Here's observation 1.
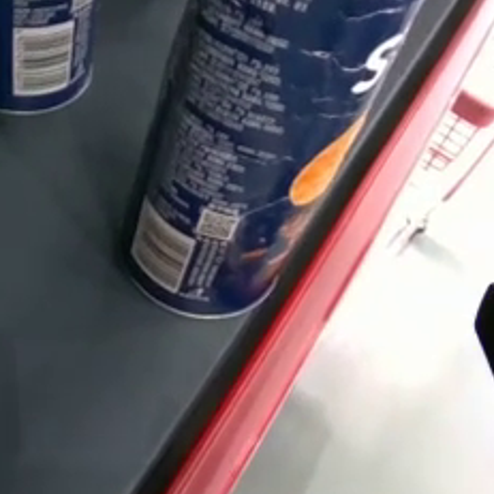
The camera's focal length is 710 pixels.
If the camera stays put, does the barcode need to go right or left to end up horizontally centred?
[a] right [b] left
a
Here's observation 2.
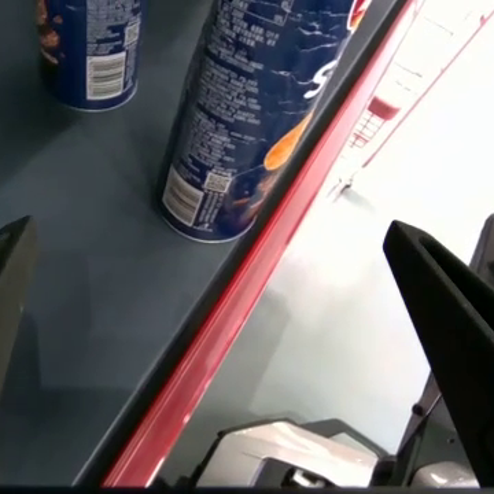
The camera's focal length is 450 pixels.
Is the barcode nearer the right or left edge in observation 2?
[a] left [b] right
a
